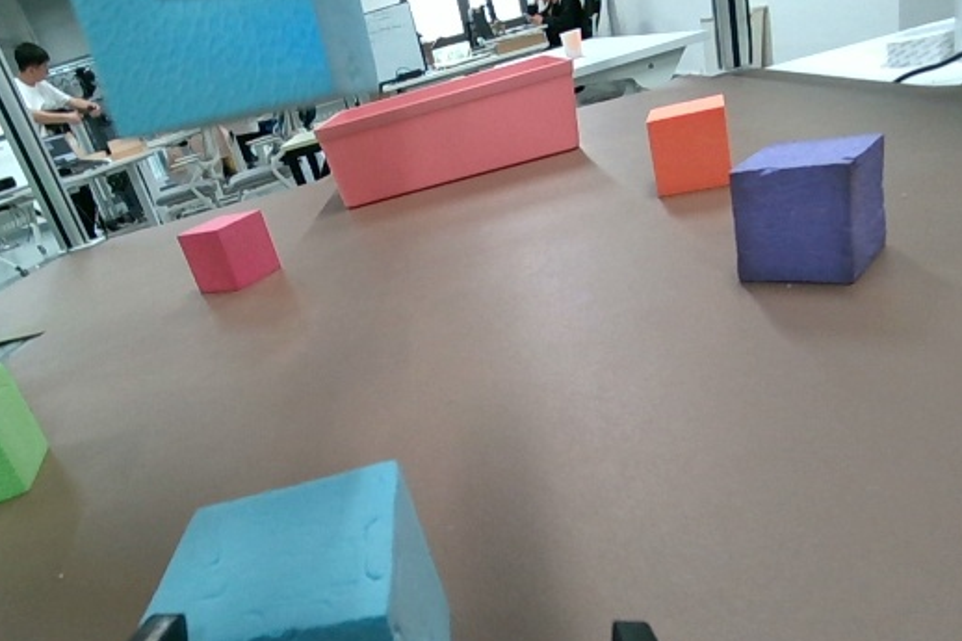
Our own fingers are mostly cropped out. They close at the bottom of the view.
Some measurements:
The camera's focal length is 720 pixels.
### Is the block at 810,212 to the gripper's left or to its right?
right

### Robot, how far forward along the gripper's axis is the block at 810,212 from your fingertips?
20.5 cm

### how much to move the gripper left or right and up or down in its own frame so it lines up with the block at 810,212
right: 19.1 cm, up: 11.6 cm

